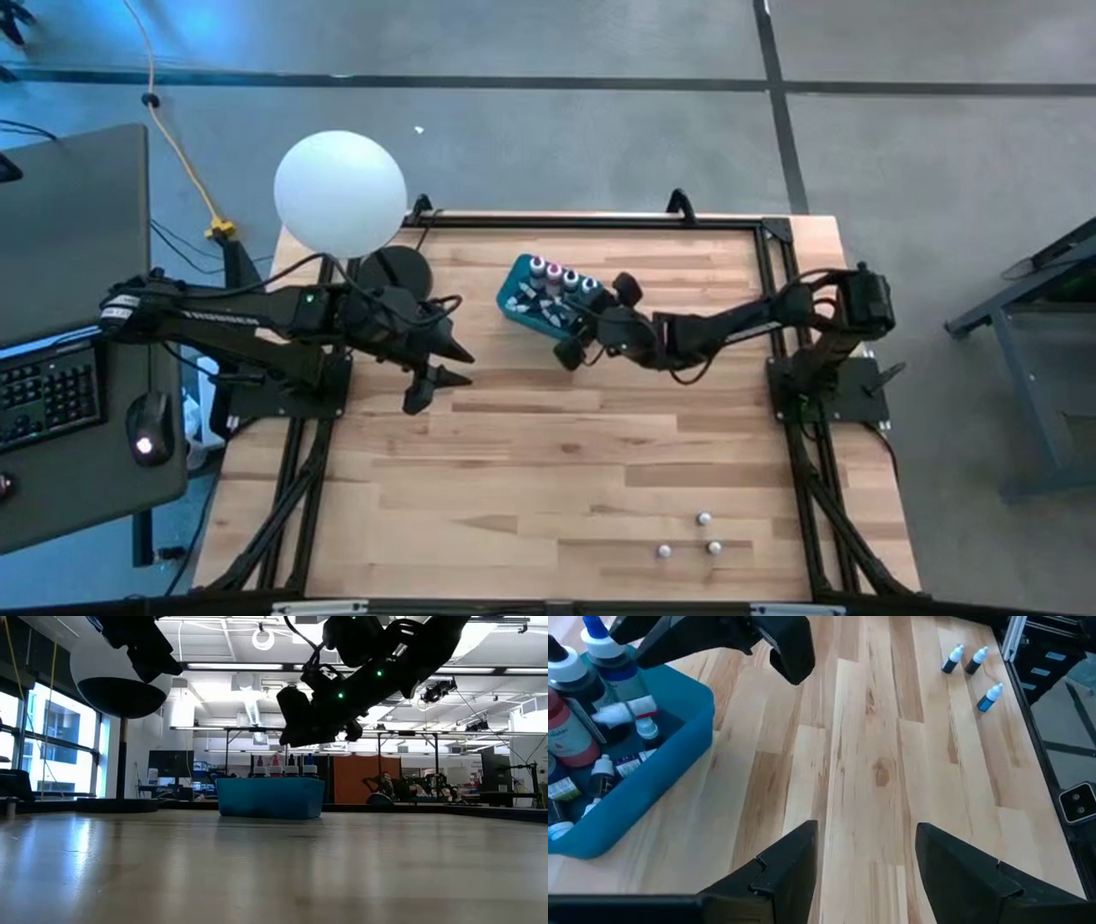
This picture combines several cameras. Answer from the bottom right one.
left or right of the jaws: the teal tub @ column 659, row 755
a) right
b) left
b
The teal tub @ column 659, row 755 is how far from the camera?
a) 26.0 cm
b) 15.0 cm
a
